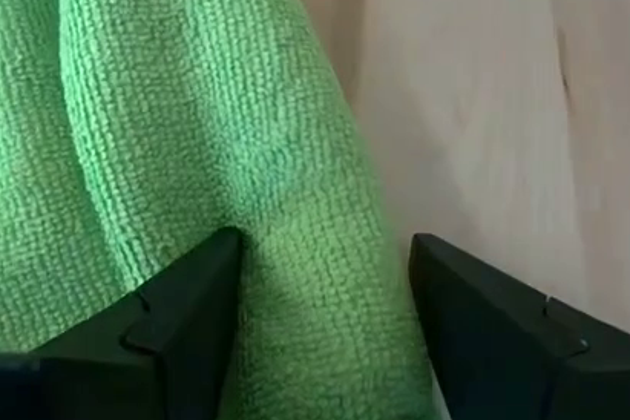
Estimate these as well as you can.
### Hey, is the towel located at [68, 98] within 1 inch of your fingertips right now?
Nope

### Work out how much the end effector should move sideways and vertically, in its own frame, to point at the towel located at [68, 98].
58 mm to the left; 34 mm up

